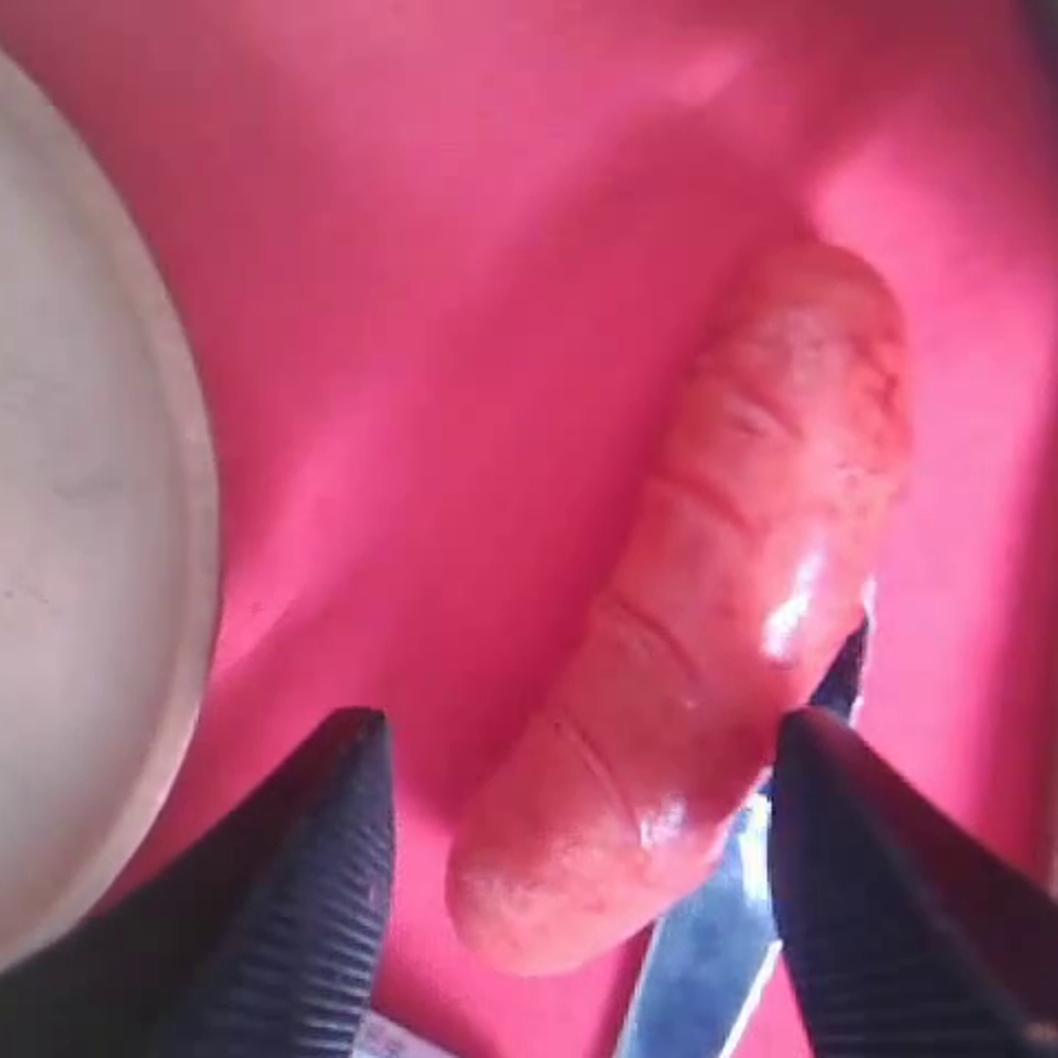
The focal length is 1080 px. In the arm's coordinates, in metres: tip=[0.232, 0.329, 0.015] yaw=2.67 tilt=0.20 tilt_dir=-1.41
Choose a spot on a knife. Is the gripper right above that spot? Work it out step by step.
Knife: at (699, 984)
Spot straight below the gripper: (594, 776)
Error right in the image ≈ 0.013 m
Error up in the image ≈ -0.039 m
Image right, in the arm's axes = (cos(yaw), sin(yaw)) = (cos(2.67), sin(2.67)) = (-0.891, 0.454)
Image up, in the arm's axes = (-sin(yaw), cos(yaw)) = (-0.454, -0.891)
Move = error right * image right + error up * image up = 0.013 * (-0.891, 0.454) + (-0.039) * (-0.454, -0.891) = (0.006, 0.041) m
Goal = tip + move = (0.232, 0.329) + (0.006, 0.041) = (0.238, 0.370) m
Length of the move = sqrt(0.006^2 + 0.041^2) = 0.041 m
Lined up (within 0.02 m)? 0.041 >= 0.02, so no
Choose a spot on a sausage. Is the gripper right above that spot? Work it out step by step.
Sausage: at (717, 618)
Spot straight below the gripper: (594, 776)
Error right in the image ≈ 0.013 m
Error up in the image ≈ 0.019 m
Image right, in the arm's axes = (cos(yaw), sin(yaw)) = (cos(2.67), sin(2.67)) = (-0.891, 0.454)
Image up, in the arm's axes = (-sin(yaw), cos(yaw)) = (-0.454, -0.891)
Move = error right * image right + error up * image up = 0.013 * (-0.891, 0.454) + 0.019 * (-0.454, -0.891) = (-0.020, -0.011) m
Goal = tip + move = (0.232, 0.329) + (-0.020, -0.011) = (0.212, 0.318) m
Length of the move = sqrt((-0.020)^2 + (-0.011)^2) = 0.023 m
Lined up (within 0.02 m)? 0.023 >= 0.02, so no
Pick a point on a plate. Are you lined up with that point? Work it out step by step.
Plate: at (9, 552)
Spot straight below the gripper: (594, 776)
Error right in the image ≈ -0.079 m
Error up in the image ≈ 0.017 m
Image right, in the arm's axes = (cos(yaw), sin(yaw)) = (cos(2.67), sin(2.67)) = (-0.891, 0.454)
Image up, in the arm's axes = (-sin(yaw), cos(yaw)) = (-0.454, -0.891)
Move = error right * image right + error up * image up = -0.079 * (-0.891, 0.454) + 0.017 * (-0.454, -0.891) = (0.063, -0.051) m
Goal = tip + move = (0.232, 0.329) + (0.063, -0.051) = (0.295, 0.278) m
Length of the move = sqrt(0.063^2 + (-0.051)^2) = 0.081 m
Lined up (within 0.02 m)? 0.081 >= 0.02, so no
